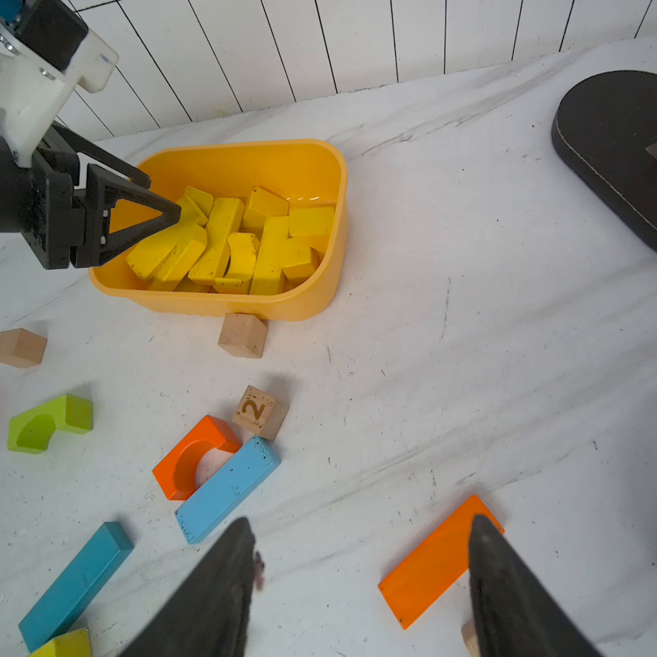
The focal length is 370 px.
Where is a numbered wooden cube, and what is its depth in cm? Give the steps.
Position in the image: (260, 409)
Opposite edges: (239, 403), (281, 423)
Size in pixels = √((281 - 239)² + (423 - 403)²) = 47 px
Physical size ≈ 3.8 cm
Depth = focal length · physical size / size in pixels = 370 · 3.8 / 47 = 29.9 cm
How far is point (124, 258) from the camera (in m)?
0.380
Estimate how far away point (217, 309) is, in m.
0.335
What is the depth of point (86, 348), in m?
0.395
